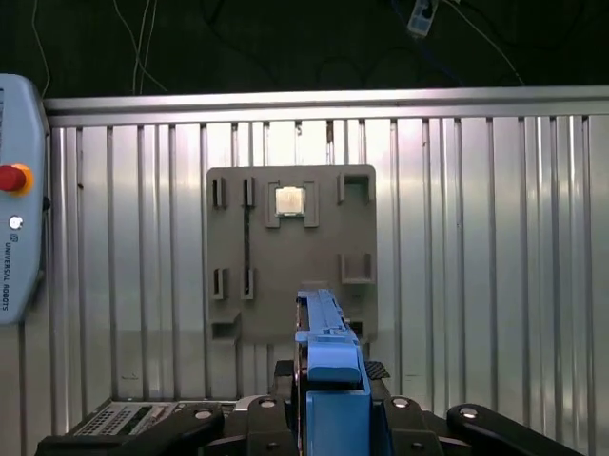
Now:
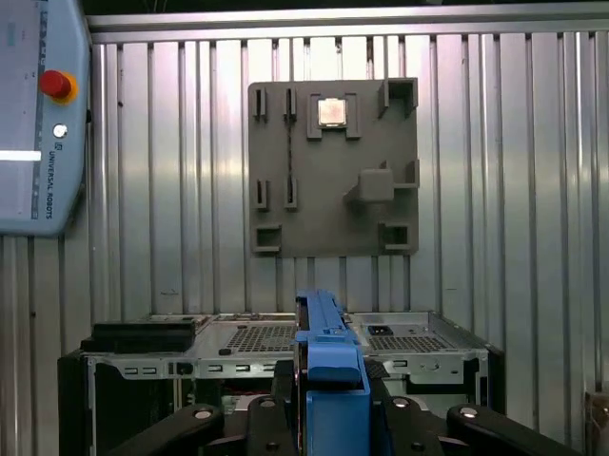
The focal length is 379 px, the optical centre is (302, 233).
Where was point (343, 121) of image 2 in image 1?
[300, 210]
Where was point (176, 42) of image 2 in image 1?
[135, 125]
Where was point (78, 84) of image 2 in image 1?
[34, 174]
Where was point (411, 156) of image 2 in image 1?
[371, 244]
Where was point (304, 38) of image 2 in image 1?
[264, 122]
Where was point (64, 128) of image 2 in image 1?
[19, 220]
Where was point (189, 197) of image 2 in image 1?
[150, 283]
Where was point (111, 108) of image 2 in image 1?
[71, 192]
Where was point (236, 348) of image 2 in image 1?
out of view
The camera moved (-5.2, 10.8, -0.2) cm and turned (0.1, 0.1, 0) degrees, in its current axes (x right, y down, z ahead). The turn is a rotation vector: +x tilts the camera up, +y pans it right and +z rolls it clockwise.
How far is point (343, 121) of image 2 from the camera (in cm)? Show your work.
In image 1: (300, 210)
Lens distortion: small
Without the rotation = (300, 210) rotated by (-0.1, -0.1, 0) degrees = (299, 211)
Shift in y = 211 − 121 = 90 px
Pixels from centre = 211 − 233 = -22 px
Depth = (focal length × move down − pixels from centre × move ahead) ÷ shift = (379 × 10.8 − (-22) × (-0.2)) ÷ 90 = (4093.2 − 4.4) ÷ 90 = 4088.8 ÷ 90 = 45.4 cm
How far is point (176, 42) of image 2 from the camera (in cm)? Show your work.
In image 1: (135, 125)
Lens distortion: small
Without the rotation = (135, 125) rotated by (-0.1, -0.1, 0) degrees = (134, 126)
Shift in y = 126 − 42 = 84 px
Pixels from centre = 126 − 233 = -107 px
Depth = (focal length × move down − pixels from centre × move ahead) ÷ shift = (379 × 10.8 − (-107) × (-0.2)) ÷ 84 = (4093.2 − 21.4) ÷ 84 = 4071.8 ÷ 84 = 48.5 cm
